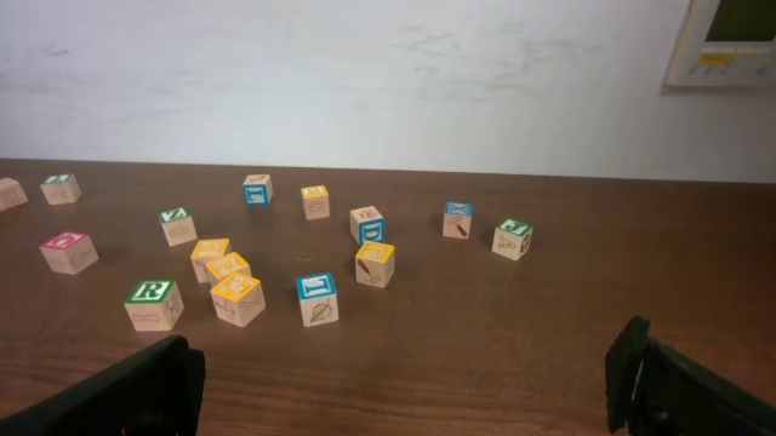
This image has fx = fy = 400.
Robot, is the blue-lettered block at pixel (317, 288) under 13 centimetres from your finger tips?
Options: Yes | No
No
